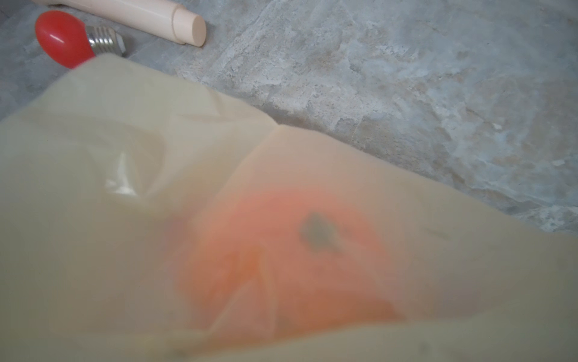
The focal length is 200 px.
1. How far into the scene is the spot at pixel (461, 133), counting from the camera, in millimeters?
approximately 185mm
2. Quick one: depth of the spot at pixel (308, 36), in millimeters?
approximately 224mm
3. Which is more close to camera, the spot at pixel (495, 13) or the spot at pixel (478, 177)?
the spot at pixel (478, 177)
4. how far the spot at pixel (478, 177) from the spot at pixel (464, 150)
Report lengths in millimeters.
approximately 24mm
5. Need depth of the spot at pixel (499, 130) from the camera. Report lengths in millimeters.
approximately 185mm
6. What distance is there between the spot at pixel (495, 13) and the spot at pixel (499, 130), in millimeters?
approximately 136mm
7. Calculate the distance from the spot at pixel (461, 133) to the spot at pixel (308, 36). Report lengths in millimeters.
approximately 178mm
